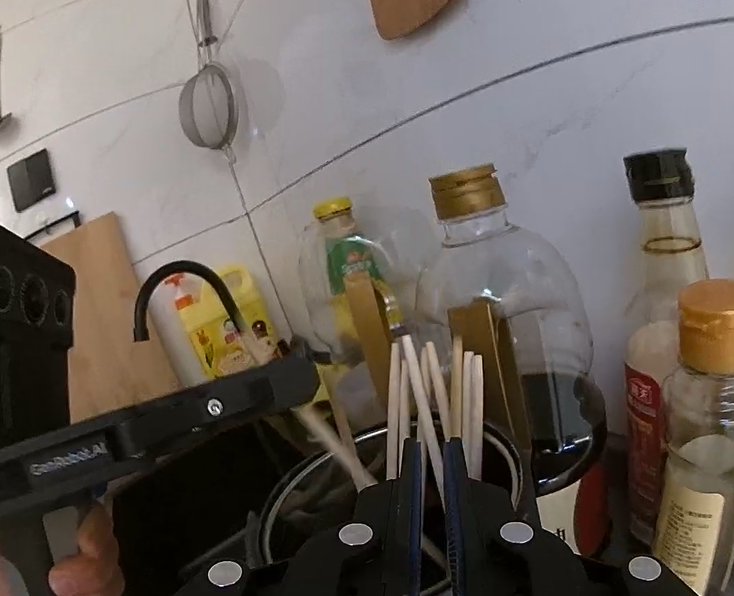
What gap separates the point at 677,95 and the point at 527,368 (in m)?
0.17

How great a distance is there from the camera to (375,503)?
8.8cm

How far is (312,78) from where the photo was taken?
16.50 inches

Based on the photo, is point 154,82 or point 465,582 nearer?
point 465,582

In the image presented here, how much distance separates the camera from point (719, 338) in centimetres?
9.8

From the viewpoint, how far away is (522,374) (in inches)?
7.37

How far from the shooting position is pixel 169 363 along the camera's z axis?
67.1cm

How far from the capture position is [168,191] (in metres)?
0.69

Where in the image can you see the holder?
(284,494)

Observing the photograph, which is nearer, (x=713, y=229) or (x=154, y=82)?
(x=713, y=229)

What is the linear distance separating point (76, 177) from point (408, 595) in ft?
2.63

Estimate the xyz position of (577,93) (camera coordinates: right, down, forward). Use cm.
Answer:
(11.8, -12.6, 20.6)

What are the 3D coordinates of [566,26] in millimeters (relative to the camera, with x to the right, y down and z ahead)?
(108, -164, 190)

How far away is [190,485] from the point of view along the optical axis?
62.4 centimetres

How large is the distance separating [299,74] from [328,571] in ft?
1.61

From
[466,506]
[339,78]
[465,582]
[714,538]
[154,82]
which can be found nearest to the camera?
[465,582]

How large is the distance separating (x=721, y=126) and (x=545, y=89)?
110 mm

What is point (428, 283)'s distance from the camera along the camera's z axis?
21.0 cm
